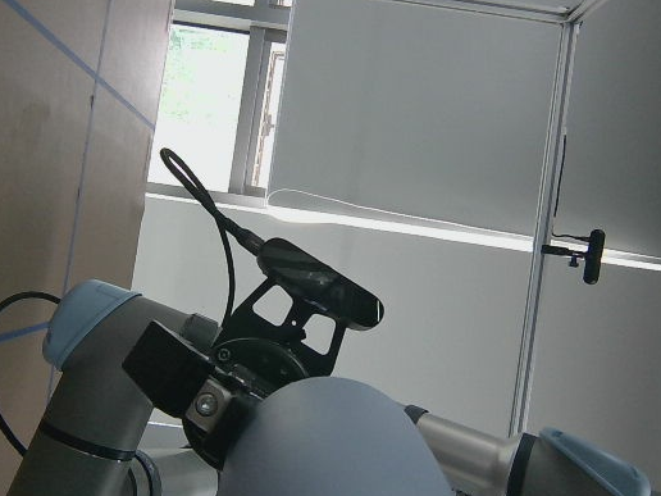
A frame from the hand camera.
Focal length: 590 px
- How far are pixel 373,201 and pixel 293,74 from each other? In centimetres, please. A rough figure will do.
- about 62 cm
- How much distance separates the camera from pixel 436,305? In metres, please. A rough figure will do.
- about 2.53 m
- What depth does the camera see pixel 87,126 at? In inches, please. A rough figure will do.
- about 37 in
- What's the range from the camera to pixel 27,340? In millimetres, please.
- about 830 mm
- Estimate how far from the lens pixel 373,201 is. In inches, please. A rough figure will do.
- about 99 in
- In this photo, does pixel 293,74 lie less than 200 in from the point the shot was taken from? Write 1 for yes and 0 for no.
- 1
